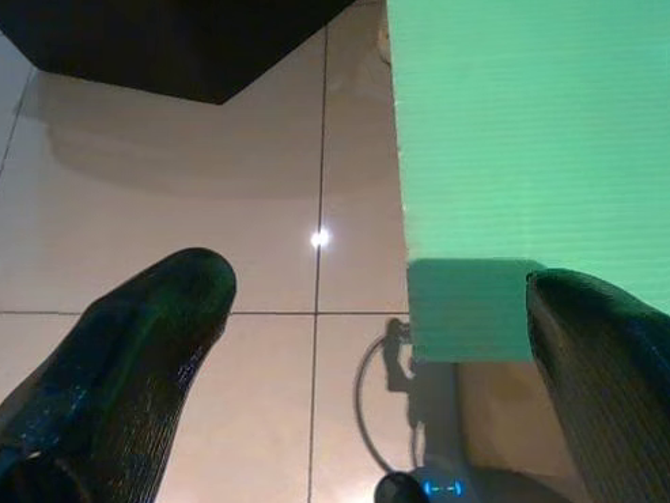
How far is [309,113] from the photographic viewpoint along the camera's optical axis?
82.8 centimetres

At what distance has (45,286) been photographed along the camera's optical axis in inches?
30.99

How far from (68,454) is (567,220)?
0.378 ft

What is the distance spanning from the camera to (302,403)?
2.249 ft

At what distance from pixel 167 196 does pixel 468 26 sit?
0.710 m

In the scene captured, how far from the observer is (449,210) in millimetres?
135

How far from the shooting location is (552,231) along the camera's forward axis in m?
0.131

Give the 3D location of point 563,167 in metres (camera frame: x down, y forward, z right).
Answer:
(-0.021, 0.139, 0.057)

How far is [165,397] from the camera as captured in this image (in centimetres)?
7.8

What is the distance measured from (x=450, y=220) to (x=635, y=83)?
0.067 m

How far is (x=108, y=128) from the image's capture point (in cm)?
86.1

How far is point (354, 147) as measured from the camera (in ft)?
2.628

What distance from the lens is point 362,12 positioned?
87.3cm

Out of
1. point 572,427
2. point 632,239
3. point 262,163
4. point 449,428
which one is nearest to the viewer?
point 572,427

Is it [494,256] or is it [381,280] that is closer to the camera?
[494,256]

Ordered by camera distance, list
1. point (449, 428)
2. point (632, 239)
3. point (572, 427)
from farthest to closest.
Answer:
point (449, 428)
point (632, 239)
point (572, 427)

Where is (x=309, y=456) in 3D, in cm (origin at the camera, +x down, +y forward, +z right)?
(24.4, 66.4, -3.1)

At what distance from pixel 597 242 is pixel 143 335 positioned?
104 mm

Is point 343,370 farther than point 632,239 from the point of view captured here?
Yes

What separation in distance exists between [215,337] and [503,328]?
2.46 inches

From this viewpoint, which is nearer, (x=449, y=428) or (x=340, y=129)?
(x=449, y=428)

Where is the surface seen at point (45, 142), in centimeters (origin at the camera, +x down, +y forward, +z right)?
(-17.5, 86.6, -46.3)
